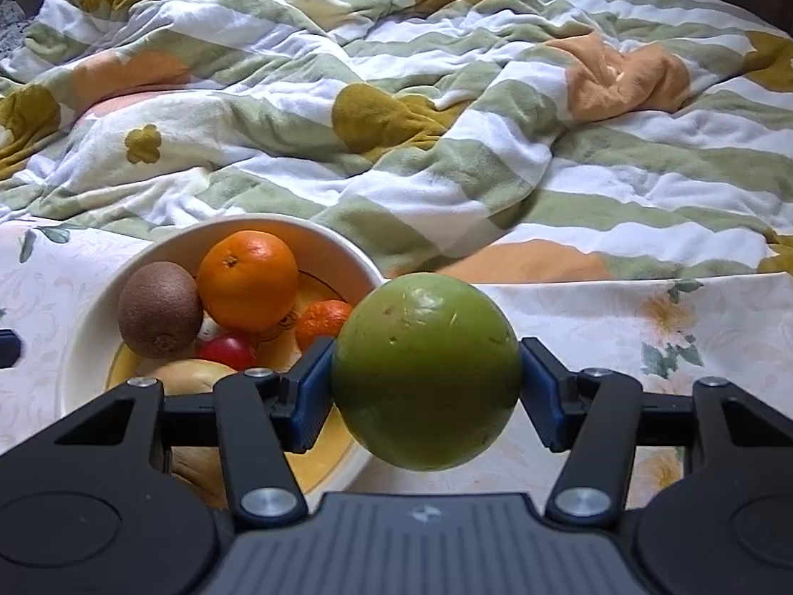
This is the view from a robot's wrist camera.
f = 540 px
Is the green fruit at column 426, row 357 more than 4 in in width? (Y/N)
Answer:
N
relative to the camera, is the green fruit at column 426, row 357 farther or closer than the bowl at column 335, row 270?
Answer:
closer
